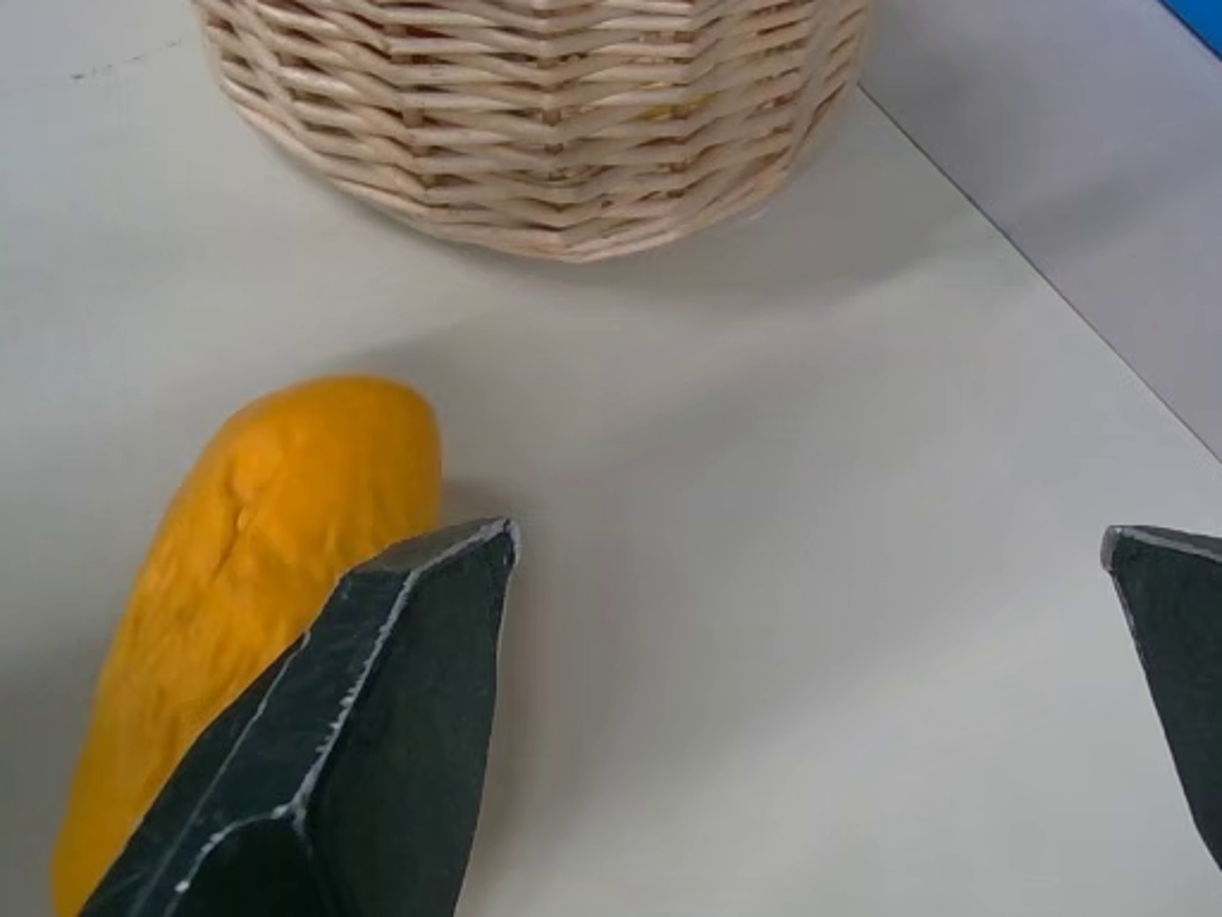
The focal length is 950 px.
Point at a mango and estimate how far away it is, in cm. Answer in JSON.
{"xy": [242, 569], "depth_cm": 15.6}
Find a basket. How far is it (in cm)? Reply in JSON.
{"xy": [528, 68], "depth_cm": 19.9}
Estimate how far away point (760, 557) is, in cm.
23.3
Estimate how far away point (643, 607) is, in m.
0.219
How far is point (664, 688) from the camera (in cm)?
21.1
